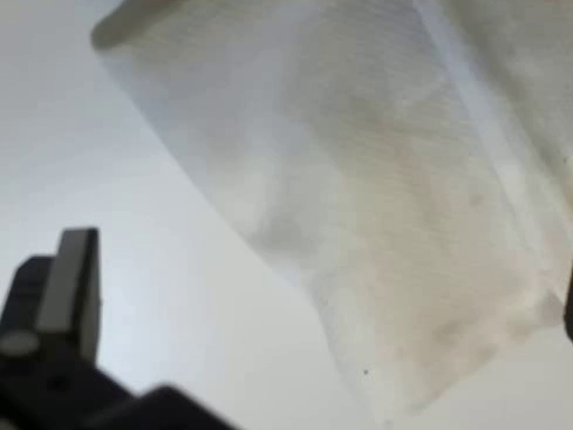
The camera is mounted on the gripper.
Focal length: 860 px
[INFO] farther from viewpoint the towel located at (355, 143) vs the spot at (375, 405): the spot at (375, 405)
[INFO] the spot at (108, 323) z-depth: 11.0 in
[INFO] range to the spot at (232, 285): 10.9 in
[INFO] spatial distance the towel located at (355, 143) to the spot at (338, 31): 1.2 in
[INFO] direct distance the spot at (113, 417)–the spot at (232, 285): 7.2 in
[INFO] camera-to-spot at (538, 386) distance: 13.0 in
[INFO] the spot at (338, 31) distance to camera: 7.6 in
